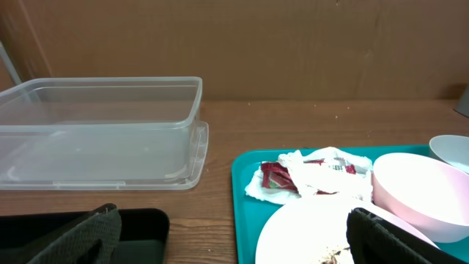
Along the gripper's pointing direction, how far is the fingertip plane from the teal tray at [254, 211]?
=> 16 cm.
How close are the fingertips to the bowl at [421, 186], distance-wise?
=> 34 cm.
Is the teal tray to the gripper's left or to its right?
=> Right.
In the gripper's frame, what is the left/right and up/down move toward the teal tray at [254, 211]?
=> Right by 2 cm, down by 15 cm.
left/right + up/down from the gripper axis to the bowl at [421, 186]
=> Right by 25 cm, down by 13 cm.
